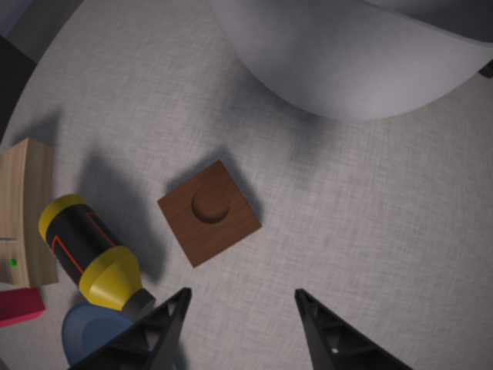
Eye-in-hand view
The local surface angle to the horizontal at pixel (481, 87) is 0 degrees.
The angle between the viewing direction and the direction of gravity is 12 degrees.
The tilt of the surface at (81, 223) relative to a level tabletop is 56 degrees.
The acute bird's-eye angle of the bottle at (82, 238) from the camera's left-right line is 36 degrees.
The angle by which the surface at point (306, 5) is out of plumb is 0 degrees.
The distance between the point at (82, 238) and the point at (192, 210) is 4 inches.
